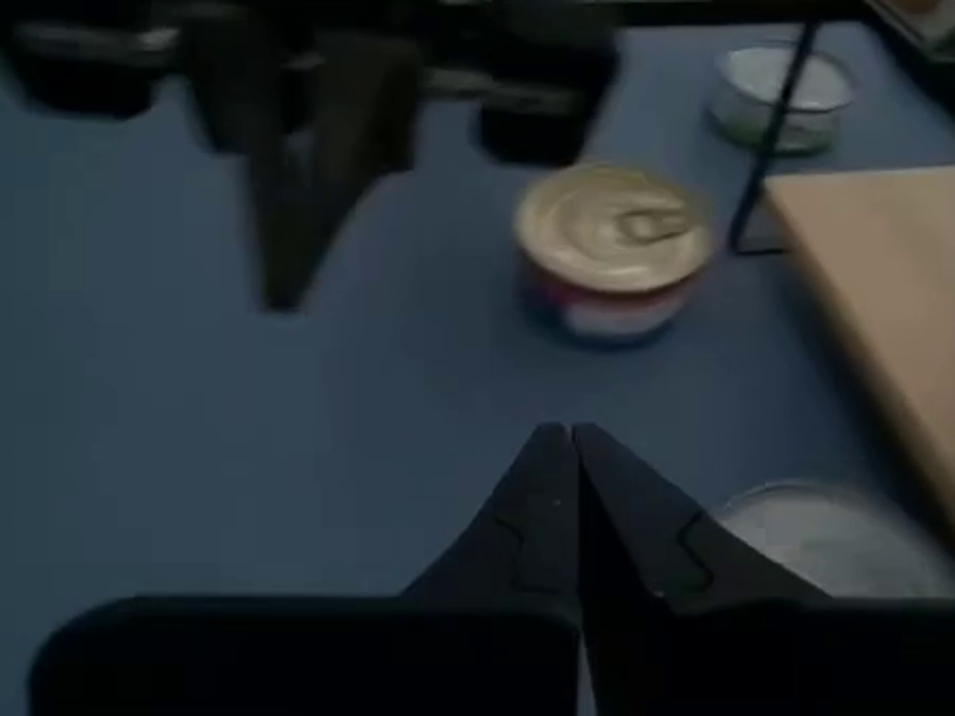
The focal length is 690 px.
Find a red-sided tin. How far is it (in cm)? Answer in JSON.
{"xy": [612, 229], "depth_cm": 30.7}
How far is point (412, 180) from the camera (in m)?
0.389
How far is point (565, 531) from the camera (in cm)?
6.9
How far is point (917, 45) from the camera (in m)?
0.484
